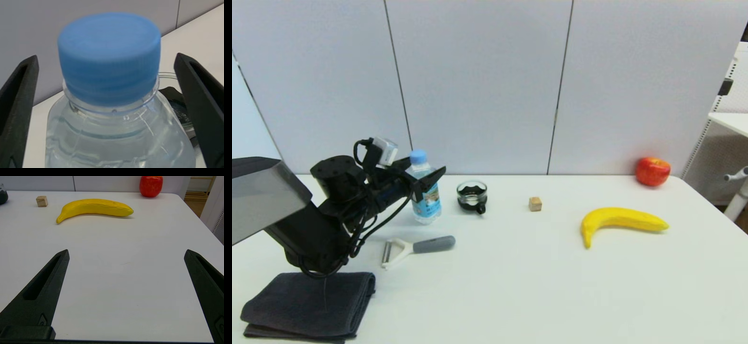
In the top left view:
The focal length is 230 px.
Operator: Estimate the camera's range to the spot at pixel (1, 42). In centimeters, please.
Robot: 23.3 cm
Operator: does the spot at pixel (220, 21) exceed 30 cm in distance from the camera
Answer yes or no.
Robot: yes
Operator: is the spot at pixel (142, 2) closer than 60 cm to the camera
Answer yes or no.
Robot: yes
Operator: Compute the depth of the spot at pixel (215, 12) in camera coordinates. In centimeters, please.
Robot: 50.4 cm
